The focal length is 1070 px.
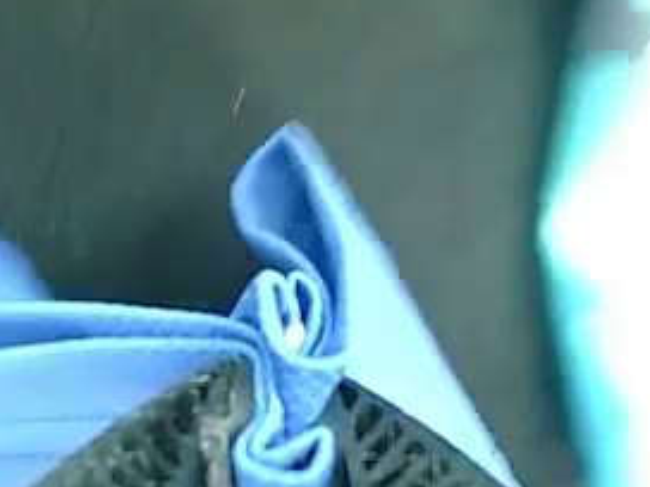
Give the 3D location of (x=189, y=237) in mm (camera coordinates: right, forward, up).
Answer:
(-29, 234, 1)

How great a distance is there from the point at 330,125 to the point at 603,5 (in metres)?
0.061

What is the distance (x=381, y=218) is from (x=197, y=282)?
43mm

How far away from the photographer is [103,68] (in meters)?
0.227

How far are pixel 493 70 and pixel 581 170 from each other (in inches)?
1.23

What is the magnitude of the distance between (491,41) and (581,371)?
0.236 ft

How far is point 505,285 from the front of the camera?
0.784ft

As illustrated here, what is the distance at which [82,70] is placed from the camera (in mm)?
227

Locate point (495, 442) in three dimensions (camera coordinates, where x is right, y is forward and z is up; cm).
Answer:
(3.9, 24.6, -4.6)

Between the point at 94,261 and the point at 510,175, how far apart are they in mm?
92

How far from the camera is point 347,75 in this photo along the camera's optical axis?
0.751ft

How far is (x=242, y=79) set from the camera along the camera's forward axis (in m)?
0.228

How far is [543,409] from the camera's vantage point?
244 millimetres

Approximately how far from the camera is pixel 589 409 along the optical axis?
0.725 feet

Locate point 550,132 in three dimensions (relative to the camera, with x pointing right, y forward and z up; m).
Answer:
(0.049, 0.232, 0.024)

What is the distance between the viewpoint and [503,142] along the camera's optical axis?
23.3cm

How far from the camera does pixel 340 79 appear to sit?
9.01 inches

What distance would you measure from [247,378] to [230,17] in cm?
11.6
